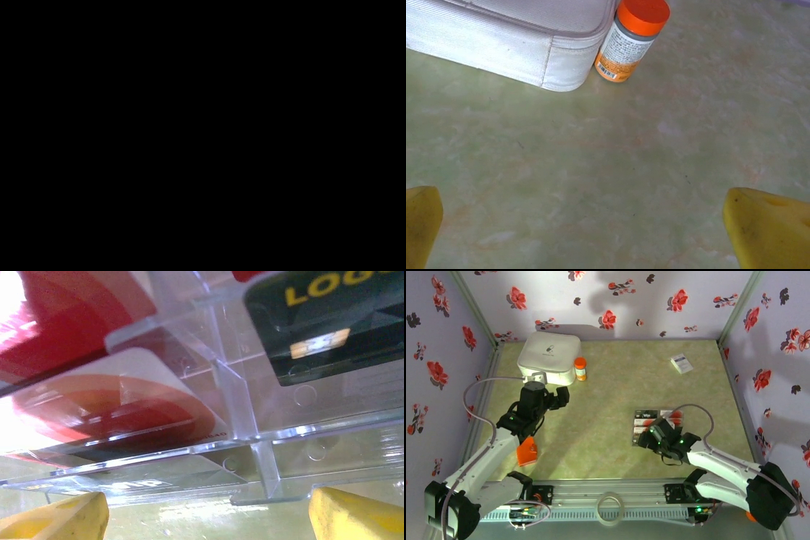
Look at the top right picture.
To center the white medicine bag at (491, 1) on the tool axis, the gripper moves 8.6cm left and 1.9cm up.
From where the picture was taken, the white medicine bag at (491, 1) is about 26.6cm away.
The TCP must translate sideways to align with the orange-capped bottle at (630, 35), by 4.8cm right.
